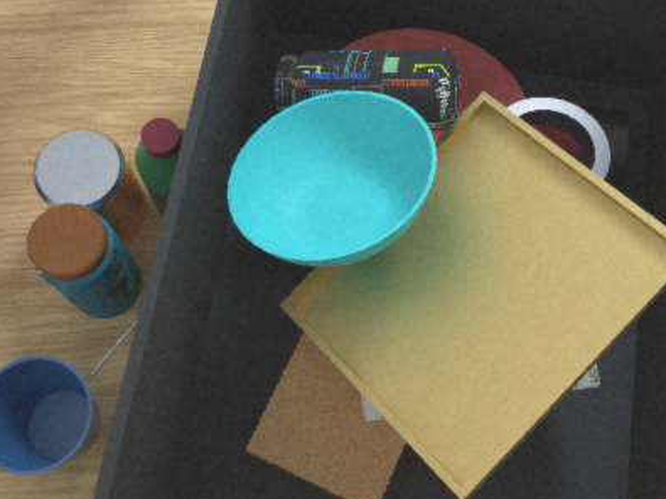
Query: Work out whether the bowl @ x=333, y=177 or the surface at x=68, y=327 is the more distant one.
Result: the surface at x=68, y=327
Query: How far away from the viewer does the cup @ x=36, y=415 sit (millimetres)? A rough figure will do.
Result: 760 mm
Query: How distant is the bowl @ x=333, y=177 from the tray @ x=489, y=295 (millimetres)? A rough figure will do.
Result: 150 mm
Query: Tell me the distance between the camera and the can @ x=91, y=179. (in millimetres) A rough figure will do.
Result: 709 mm
